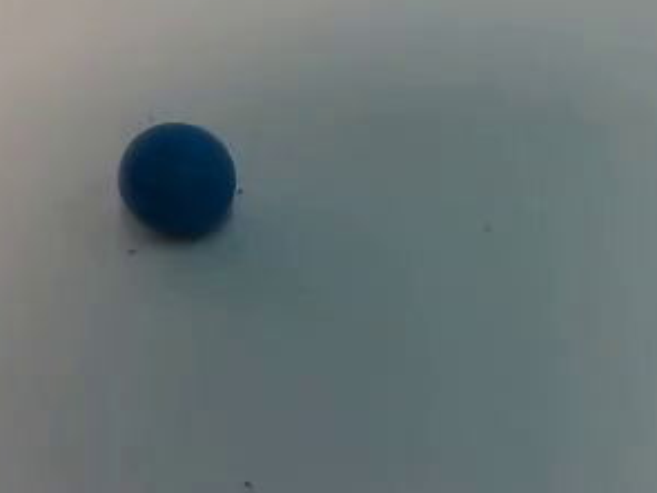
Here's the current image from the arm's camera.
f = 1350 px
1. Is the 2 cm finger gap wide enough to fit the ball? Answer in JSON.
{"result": false}
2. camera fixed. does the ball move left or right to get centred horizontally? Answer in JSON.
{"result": "right"}
